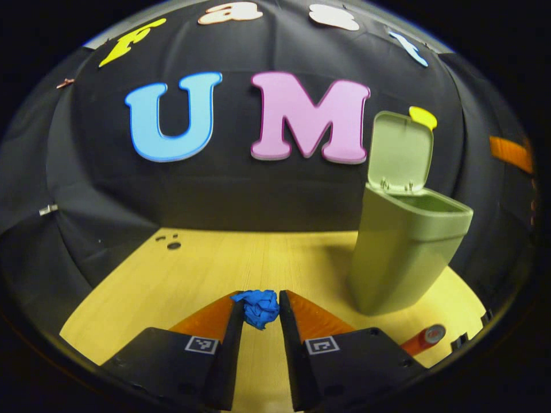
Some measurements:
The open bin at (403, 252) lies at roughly 22.7 cm from the camera.
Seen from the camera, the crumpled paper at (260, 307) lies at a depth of 11.1 cm.
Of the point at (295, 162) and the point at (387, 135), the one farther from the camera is the point at (295, 162).
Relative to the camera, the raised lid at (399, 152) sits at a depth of 34.4 cm.
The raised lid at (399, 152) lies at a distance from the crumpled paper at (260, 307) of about 44.4 cm.
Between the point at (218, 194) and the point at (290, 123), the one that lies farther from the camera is the point at (218, 194).
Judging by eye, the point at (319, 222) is 64.0 cm from the camera.
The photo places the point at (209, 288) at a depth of 38.8 cm.
